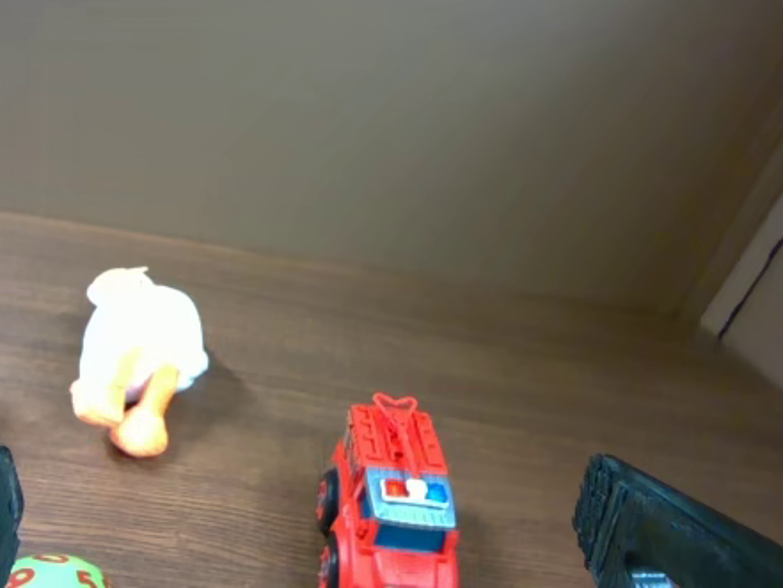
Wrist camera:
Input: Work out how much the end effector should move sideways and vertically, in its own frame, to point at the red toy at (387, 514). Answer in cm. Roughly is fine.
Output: right by 3; down by 13
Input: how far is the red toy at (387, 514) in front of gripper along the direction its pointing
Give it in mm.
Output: 111
